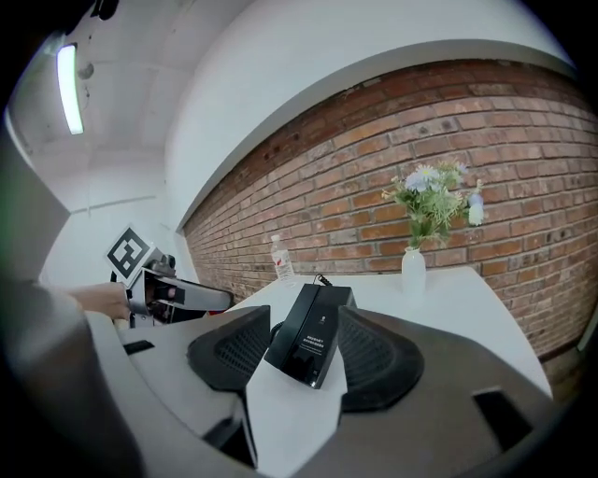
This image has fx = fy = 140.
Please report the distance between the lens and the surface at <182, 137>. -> 94.7 centimetres
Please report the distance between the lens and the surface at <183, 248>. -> 205.2 centimetres
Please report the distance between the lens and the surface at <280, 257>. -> 55.6 centimetres
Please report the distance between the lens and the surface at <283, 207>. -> 66.7 centimetres
